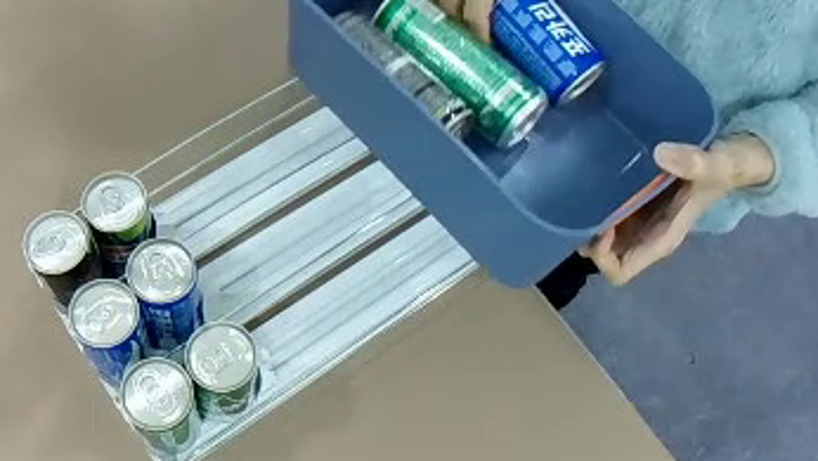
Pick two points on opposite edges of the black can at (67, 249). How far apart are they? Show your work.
Actual span ≈ 5.3 cm
Opposite edges: (35, 275), (89, 232)
Span in the image = √((89 - 35)² + (275 - 232)²) = 69 px
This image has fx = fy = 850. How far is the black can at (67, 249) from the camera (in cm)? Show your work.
Depth = focal length × actual span / span in the image = 850 × 5.3 / 69 = 65.3 cm
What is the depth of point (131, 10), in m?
0.848
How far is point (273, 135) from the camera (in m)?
0.816
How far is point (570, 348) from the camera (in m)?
0.784
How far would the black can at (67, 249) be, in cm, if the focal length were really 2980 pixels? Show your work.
Depth = focal length × actual span / span in the image = 2980 × 5.3 / 69 = 228.9 cm
